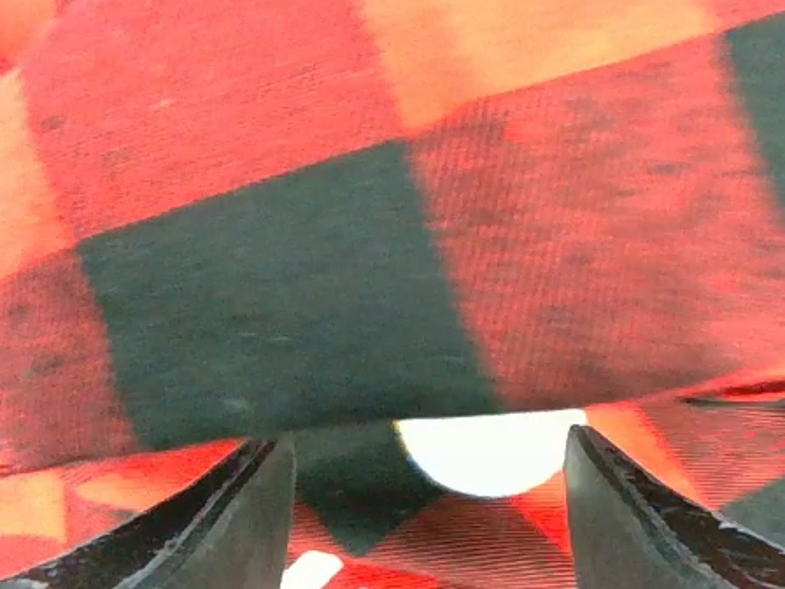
the garment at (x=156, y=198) lateral position vs fingertips - left: 2.9 centimeters
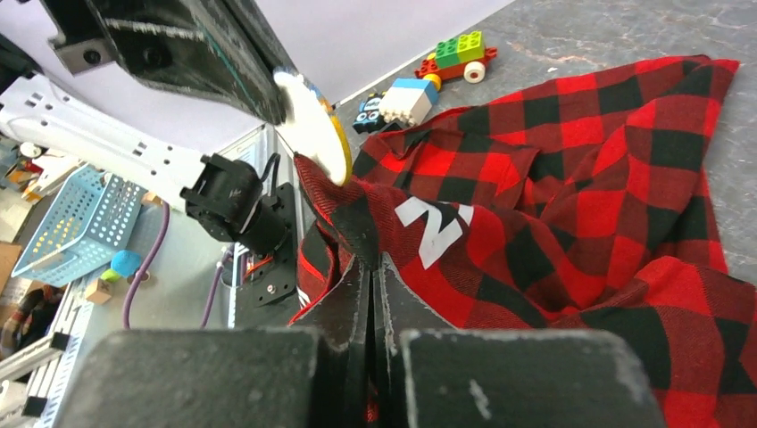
the garment at (x=532, y=204) lateral position vs fingertips - right: 15.7 centimeters
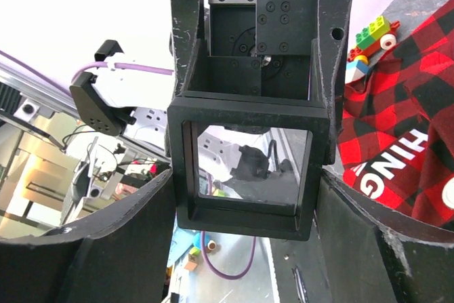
the garment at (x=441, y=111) lateral position vs fingertips - right: 15.9 centimeters
